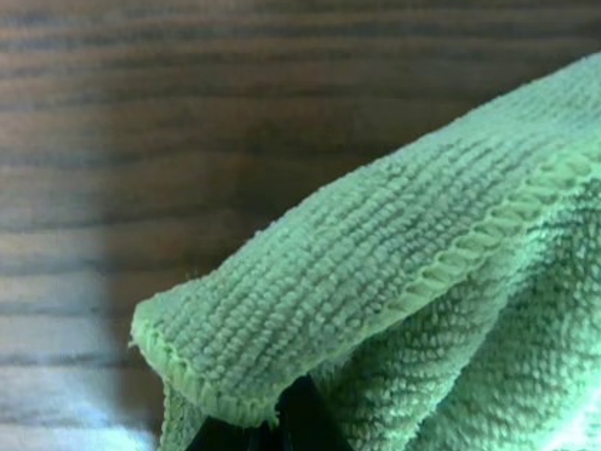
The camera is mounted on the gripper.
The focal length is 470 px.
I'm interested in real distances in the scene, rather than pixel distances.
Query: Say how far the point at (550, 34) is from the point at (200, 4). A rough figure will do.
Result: 6 cm
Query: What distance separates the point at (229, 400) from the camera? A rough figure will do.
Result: 7 cm
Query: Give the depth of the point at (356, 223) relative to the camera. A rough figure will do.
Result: 7 cm
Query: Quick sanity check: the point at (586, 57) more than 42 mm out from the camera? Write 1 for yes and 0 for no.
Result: 1
